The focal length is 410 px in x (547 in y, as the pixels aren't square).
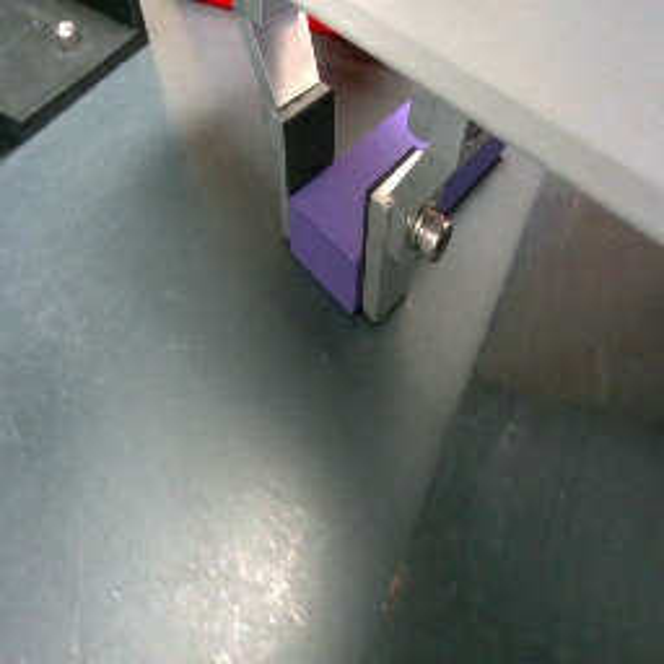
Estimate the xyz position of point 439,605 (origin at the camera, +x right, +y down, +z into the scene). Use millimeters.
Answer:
(24, 44, 86)

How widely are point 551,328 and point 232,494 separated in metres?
0.096

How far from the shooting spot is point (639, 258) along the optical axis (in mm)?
103

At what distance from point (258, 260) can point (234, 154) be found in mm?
50

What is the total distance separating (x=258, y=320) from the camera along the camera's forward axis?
0.463 feet

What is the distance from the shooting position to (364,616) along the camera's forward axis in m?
0.102

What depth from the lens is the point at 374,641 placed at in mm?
99

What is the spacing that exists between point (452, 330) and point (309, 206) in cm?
5.9

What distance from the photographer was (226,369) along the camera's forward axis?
5.22 inches

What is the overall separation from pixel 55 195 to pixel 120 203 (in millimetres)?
29

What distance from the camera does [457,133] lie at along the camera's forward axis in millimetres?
94

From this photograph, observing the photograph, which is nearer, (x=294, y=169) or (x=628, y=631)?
(x=628, y=631)

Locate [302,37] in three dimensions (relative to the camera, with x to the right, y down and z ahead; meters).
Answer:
(-0.007, -0.071, 0.129)

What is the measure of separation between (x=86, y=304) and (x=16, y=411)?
0.034 metres

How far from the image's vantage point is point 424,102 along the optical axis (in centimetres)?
10.3

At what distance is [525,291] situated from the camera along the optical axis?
0.128 meters

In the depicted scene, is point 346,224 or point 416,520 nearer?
point 416,520

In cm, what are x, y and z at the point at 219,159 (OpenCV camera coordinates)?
(-4.7, -5.7, 17.8)

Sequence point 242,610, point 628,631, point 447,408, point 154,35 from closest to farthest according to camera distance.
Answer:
point 628,631
point 242,610
point 447,408
point 154,35

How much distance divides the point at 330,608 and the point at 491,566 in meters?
0.042

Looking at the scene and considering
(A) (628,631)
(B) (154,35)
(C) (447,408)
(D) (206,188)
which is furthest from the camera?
(B) (154,35)

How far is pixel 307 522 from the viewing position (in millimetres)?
112

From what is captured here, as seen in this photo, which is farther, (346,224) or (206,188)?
(206,188)
